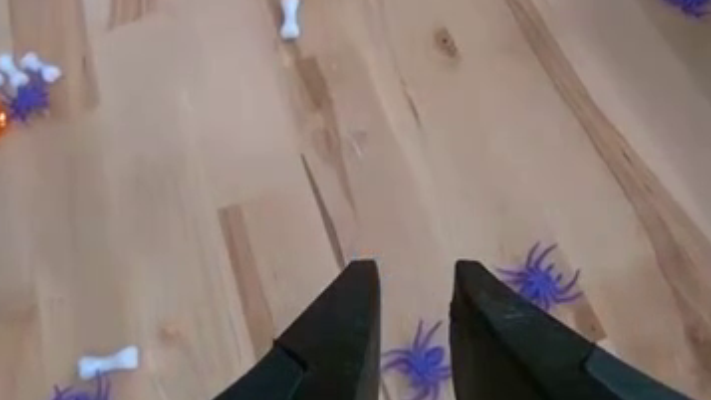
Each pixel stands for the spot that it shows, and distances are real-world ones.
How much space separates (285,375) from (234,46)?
0.284 meters

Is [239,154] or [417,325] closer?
[417,325]

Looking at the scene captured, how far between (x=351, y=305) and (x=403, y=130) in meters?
0.214

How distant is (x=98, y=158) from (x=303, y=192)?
0.345ft

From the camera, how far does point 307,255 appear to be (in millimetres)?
275

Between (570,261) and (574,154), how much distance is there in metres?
0.049

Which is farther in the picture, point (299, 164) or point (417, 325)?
point (299, 164)

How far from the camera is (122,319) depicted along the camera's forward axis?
27.5 centimetres

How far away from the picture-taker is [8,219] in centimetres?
30.5

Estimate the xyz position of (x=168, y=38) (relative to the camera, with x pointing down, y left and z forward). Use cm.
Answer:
(-8.5, 9.8, 33.8)

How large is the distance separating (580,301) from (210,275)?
15.2 centimetres

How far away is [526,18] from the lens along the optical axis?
12.17 inches

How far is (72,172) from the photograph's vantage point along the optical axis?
311 millimetres

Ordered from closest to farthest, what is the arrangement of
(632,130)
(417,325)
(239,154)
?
(417,325) < (632,130) < (239,154)

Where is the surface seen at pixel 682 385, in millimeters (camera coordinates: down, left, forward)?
(67, -118, 232)

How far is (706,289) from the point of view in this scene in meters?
0.245

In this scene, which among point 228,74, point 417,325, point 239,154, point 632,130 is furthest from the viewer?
point 228,74

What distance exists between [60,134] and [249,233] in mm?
118

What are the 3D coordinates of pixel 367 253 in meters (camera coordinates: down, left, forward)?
(0.022, -0.005, 0.271)

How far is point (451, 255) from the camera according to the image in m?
0.265

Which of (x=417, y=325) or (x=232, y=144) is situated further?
(x=232, y=144)

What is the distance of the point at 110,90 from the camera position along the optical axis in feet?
1.077

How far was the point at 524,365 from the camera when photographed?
0.071 metres
